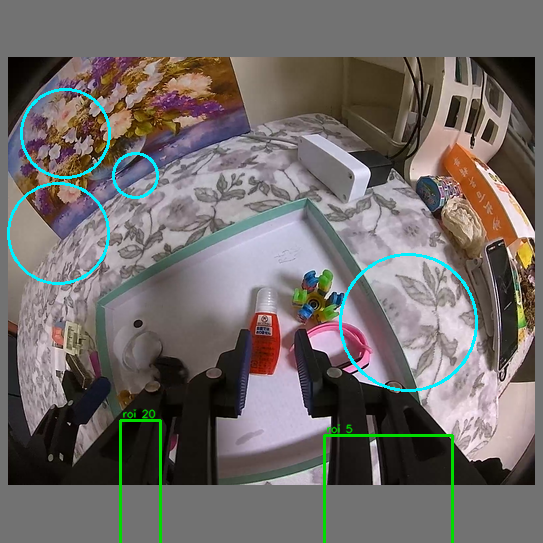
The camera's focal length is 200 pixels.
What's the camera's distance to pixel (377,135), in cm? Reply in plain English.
The z-distance from the camera to pixel (377,135) is 28.7 cm.

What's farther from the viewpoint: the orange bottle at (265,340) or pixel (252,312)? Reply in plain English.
When the orange bottle at (265,340) and pixel (252,312) are compared by camera distance, the farther is pixel (252,312).

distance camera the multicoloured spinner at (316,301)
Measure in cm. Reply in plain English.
The estimated depth of the multicoloured spinner at (316,301) from the camera is 15.6 cm.

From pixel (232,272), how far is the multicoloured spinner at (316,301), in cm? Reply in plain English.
Between pixel (232,272) and the multicoloured spinner at (316,301), the distance is 9.4 cm.

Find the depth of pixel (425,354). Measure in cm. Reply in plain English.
The distance between the lens and pixel (425,354) is 14.8 cm.

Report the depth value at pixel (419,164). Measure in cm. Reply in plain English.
The camera depth at pixel (419,164) is 20.9 cm.

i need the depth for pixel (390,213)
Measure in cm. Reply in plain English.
Pixel (390,213) appears at a camera distance of 21.1 cm.

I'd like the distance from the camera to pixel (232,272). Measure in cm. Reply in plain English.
The estimated depth of pixel (232,272) from the camera is 20.6 cm.

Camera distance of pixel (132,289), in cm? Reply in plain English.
The camera is separated from pixel (132,289) by 20.3 cm.

